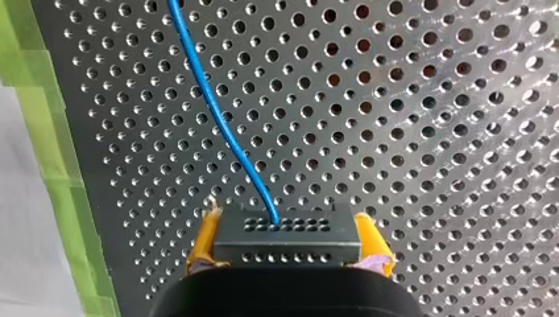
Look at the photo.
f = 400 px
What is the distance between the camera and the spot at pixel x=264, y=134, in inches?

11.5

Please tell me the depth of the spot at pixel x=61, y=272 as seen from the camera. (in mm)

398

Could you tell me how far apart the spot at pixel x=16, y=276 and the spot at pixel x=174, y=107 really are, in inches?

11.3

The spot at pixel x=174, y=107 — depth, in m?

0.299

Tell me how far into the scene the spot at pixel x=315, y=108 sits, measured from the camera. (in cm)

27.8

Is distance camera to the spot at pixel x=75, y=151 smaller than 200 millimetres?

no

